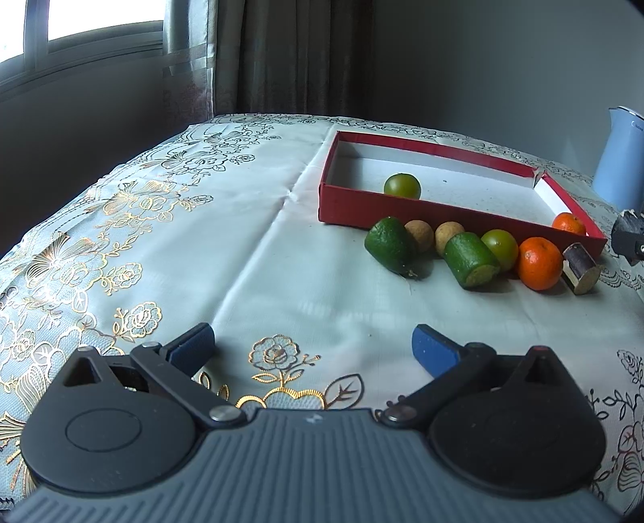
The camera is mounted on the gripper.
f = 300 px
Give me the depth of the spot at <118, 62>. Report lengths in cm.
~52.0 cm.
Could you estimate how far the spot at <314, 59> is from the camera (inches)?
~32.4 in.
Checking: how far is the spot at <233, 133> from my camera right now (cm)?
~47.9 cm.
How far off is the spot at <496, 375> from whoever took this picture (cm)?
~8.1 cm.
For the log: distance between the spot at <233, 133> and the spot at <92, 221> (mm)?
~308 mm.
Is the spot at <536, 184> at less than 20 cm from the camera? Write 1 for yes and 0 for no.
0
